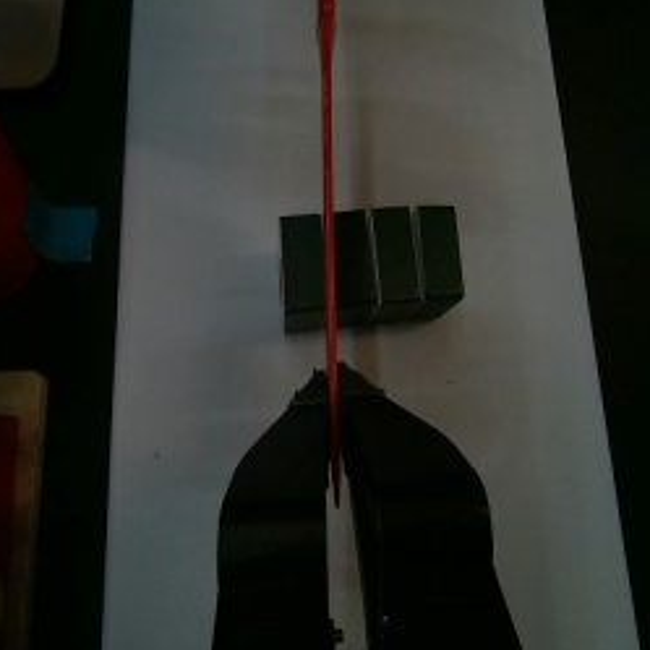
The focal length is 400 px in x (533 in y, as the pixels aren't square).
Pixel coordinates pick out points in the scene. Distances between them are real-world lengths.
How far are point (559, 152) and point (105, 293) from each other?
0.263m

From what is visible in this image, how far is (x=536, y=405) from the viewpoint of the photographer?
0.206 metres

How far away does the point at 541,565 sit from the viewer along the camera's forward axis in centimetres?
19.0

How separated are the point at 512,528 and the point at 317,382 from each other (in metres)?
0.132

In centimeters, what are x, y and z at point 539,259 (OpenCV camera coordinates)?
(11.9, -2.7, 22.3)

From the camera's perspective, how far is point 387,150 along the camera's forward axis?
0.760 feet

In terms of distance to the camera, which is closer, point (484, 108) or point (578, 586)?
point (578, 586)

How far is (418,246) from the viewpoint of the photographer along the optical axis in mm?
182

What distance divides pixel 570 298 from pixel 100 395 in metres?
0.248

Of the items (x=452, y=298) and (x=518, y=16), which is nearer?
(x=452, y=298)

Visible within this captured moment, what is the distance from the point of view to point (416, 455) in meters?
0.083

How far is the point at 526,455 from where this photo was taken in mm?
200

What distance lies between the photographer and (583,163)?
0.783 feet

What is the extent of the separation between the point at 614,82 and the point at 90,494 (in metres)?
0.348

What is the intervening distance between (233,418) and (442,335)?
0.111 meters

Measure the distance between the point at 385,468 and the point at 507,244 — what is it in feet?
0.583

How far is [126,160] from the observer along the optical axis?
22.1 centimetres

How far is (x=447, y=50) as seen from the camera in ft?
0.818

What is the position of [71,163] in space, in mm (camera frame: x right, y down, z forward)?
(-139, -67, 219)

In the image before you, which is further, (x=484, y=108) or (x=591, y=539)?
(x=484, y=108)

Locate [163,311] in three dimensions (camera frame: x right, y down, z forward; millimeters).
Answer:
(-82, -5, 204)
